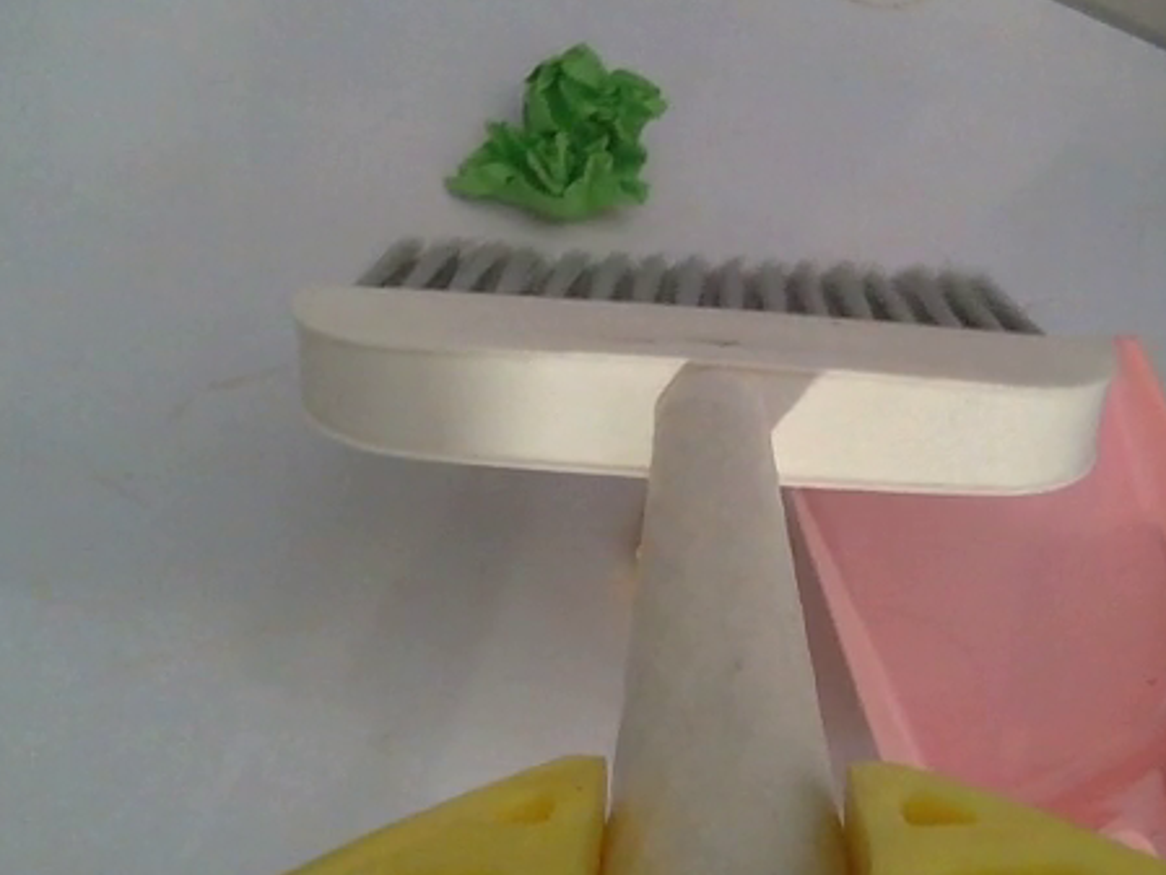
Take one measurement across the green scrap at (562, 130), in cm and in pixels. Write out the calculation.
True span: about 6.2 cm
Opposite edges: (540, 214), (585, 46)
Span in the image = sqrt((585 - 540)^2 + (214 - 46)^2) = 174 px
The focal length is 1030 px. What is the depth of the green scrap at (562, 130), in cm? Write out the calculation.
Depth = focal length * true span / span in the image = 1030 * 6.2 / 174 = 36.7 cm
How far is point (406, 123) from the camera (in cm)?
34.7
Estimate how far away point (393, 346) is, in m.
0.18
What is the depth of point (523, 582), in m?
0.30
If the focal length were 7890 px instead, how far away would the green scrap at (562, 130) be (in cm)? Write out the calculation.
Depth = focal length * true span / span in the image = 7890 * 6.2 / 174 = 281.1 cm
